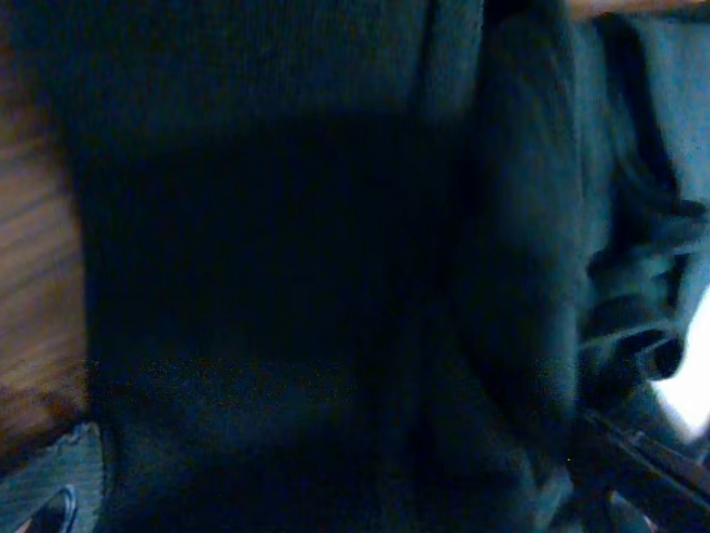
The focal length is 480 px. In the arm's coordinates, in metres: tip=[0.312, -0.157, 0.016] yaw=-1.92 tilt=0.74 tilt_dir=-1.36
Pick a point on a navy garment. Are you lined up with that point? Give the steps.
Navy garment: at (342, 156)
Going straight down, the gripper lands at: (280, 406)
Gap right in the image ≈ 0.017 m
Gap up in the image ≈ 0.058 m
Image right, in the arm's axes = (cos(yaw), sin(yaw)) = (cos(-1.92), sin(-1.92)) = (-0.342, -0.940)
Image up, in the arm's axes = (-sin(yaw), cos(yaw)) = (0.940, -0.342)
Move = gap right · image right + gap up · image up = 0.017 · (-0.342, -0.940) + 0.058 · (0.940, -0.342) = (0.049, -0.036) m
Goal = tip + move = (0.312, -0.157) + (0.049, -0.036) = (0.361, -0.193) m
Length of the move = √(0.049² + (-0.036)²) = 0.061 m
Lined up (within 0.02 m)? 0.061 ≥ 0.02, so no
